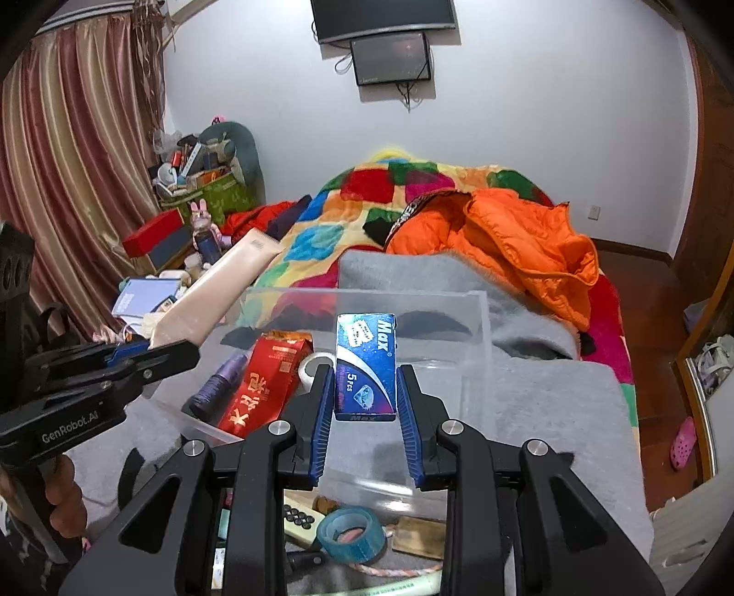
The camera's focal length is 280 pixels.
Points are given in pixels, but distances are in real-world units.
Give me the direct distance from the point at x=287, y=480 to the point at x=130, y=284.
A straight line from the point at x=287, y=480 to the point at x=130, y=284 would be 107.9 centimeters long.
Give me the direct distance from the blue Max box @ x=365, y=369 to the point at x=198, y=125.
A straight line from the blue Max box @ x=365, y=369 to the point at x=198, y=125 would be 225.3 centimeters long.
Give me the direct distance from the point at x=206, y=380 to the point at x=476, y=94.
A straight line from the point at x=206, y=380 to the point at x=476, y=94 would be 165.4 centimeters long.
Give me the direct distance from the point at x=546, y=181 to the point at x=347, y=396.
A straight line from the point at x=546, y=181 to the point at x=347, y=396 would be 179.4 centimeters long.
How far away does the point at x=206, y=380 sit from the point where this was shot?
Looking through the camera, the point at x=206, y=380 is about 27.4 centimeters away.
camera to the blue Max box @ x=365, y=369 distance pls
By my estimate, the blue Max box @ x=365, y=369 is 11.9 centimeters from the camera.
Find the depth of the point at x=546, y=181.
The estimated depth of the point at x=546, y=181 from the camera is 130.2 centimeters.
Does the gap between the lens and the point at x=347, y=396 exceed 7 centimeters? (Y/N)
Y
